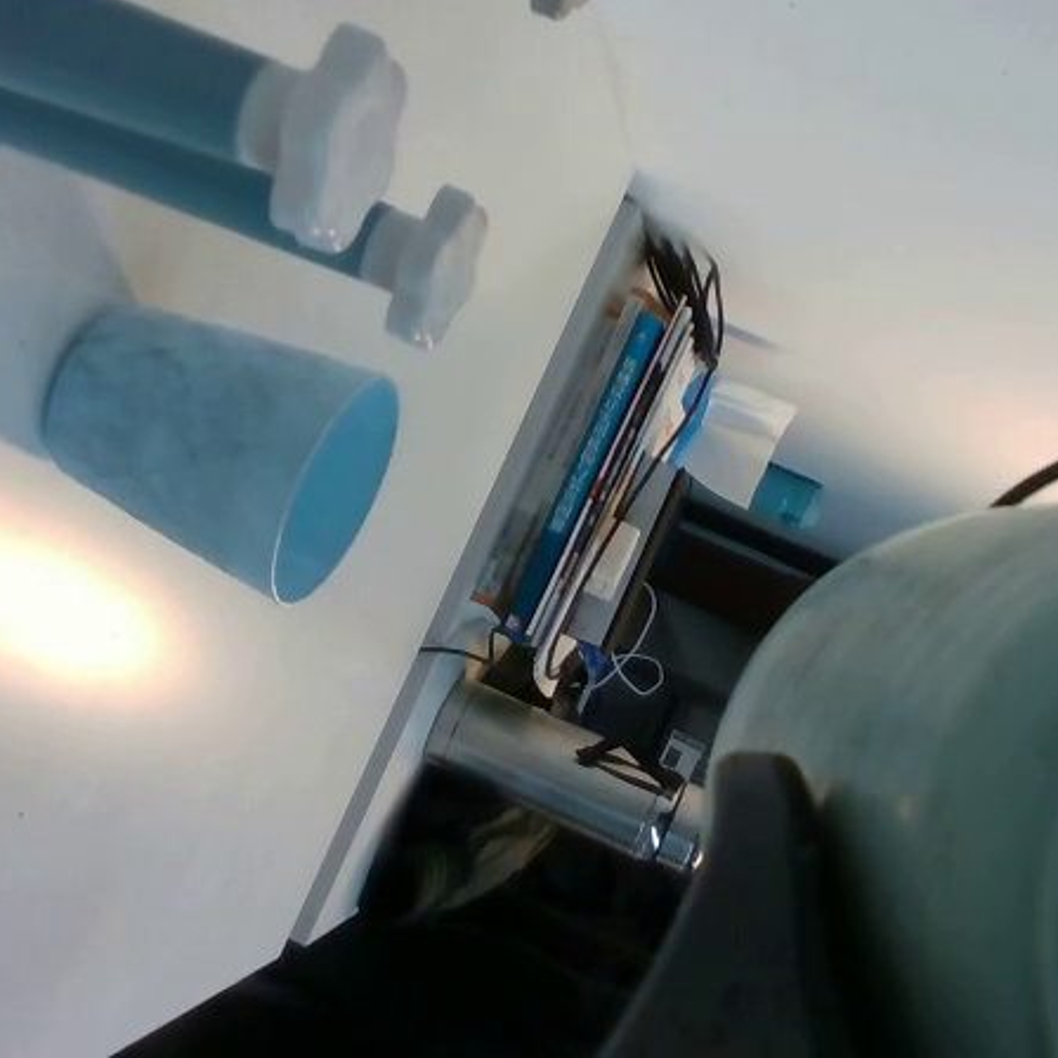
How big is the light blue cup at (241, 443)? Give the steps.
Real span: about 7.4 cm
Edge pixels: (64, 355), (368, 507)
Span in the image = sqrt((368 - 64)^2 + (507 - 355)^2) = 340 px
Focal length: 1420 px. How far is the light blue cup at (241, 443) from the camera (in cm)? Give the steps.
Distance from the camera = focal length * real span / span in the image = 1420 * 7.4 / 340 = 30.9 cm
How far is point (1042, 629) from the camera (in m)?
0.089
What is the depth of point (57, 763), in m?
0.367
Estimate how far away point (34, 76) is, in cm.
17.8
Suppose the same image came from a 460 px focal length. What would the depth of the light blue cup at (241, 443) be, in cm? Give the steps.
Distance from the camera = focal length * real span / span in the image = 460 * 7.4 / 340 = 10.0 cm
